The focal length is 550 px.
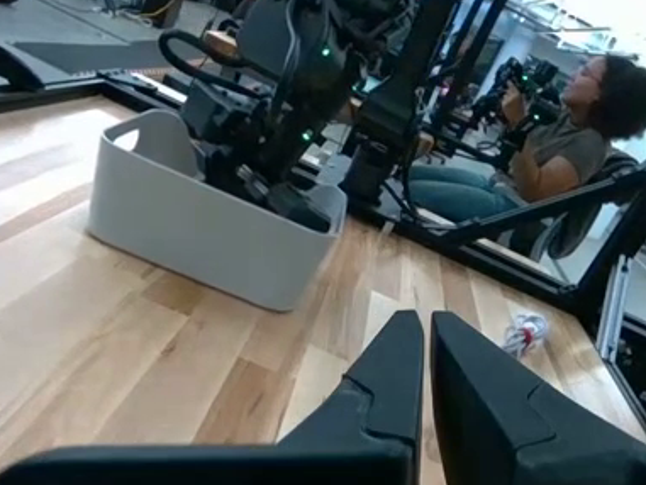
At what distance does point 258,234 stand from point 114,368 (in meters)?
0.14

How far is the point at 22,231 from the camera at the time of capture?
1.421 feet

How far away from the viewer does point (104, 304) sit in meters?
0.40

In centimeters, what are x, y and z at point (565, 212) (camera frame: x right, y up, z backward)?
(33.9, 4.2, -73.2)

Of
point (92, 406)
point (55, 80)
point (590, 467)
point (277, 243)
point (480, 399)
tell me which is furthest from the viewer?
point (55, 80)

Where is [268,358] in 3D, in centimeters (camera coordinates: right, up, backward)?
(-3.8, -8.6, -41.2)

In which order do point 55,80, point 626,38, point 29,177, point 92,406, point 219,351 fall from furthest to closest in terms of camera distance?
point 626,38
point 55,80
point 29,177
point 219,351
point 92,406

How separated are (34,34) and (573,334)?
3.91 metres

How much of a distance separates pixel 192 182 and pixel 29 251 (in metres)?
0.12

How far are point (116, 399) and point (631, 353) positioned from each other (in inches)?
28.61

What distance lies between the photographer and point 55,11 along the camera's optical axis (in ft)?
14.44

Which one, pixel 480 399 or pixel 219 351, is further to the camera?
pixel 219 351

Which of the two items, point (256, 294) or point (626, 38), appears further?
point (626, 38)

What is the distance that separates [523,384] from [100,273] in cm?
40.1

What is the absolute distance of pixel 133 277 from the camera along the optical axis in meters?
0.44

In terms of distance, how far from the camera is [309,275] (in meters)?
0.46

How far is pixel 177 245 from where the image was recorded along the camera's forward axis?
44.7cm

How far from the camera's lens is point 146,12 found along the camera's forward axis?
501.0 centimetres

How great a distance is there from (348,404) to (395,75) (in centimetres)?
67.0

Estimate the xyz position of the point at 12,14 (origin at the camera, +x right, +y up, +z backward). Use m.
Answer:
(-2.038, 1.514, -3.880)

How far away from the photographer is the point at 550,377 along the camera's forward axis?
0.56 meters

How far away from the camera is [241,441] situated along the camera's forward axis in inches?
13.07
